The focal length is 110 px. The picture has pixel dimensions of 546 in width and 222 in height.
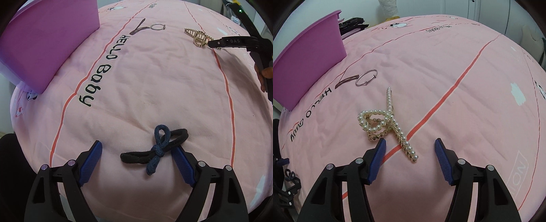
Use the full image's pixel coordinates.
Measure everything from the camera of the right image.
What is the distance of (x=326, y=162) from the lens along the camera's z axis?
0.116m

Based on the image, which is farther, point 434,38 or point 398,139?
point 434,38

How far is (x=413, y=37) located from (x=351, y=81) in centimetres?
25.1

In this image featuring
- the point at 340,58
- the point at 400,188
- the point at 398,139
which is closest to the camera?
the point at 400,188

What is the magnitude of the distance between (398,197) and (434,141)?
0.081 meters

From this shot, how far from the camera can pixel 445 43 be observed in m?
0.247

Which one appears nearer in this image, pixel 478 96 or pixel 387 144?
pixel 387 144

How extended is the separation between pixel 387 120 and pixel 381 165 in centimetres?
5.6

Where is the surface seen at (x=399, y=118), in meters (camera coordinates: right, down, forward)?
(-0.015, 0.003, 0.142)

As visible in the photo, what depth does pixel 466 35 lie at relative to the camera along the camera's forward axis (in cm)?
29.8

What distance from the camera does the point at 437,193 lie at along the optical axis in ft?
0.298

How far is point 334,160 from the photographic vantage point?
11.8 centimetres

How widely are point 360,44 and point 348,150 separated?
0.372 m

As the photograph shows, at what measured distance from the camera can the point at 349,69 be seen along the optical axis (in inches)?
8.74

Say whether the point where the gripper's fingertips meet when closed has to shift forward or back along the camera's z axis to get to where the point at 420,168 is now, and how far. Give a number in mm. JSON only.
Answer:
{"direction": "back", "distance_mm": 21}

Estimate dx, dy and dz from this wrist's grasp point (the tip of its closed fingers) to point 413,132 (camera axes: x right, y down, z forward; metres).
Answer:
(0.003, -0.017, 0.002)

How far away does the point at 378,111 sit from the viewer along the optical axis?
12.3 cm

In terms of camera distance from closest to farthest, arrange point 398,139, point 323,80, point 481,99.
point 398,139 → point 481,99 → point 323,80

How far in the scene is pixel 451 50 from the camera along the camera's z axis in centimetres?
22.5

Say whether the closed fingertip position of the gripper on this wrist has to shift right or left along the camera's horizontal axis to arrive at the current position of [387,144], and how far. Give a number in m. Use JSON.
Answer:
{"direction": "left", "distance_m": 0.029}

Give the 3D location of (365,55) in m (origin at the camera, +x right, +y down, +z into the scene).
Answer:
(-0.126, -0.172, 0.242)

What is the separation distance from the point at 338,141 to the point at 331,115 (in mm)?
59

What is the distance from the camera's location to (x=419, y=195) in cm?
9.2

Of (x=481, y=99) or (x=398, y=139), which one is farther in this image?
(x=481, y=99)

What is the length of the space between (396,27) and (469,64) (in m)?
0.412

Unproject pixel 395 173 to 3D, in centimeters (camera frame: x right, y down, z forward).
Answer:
(-1.7, 6.6, 10.8)

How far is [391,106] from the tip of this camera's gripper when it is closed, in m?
0.057
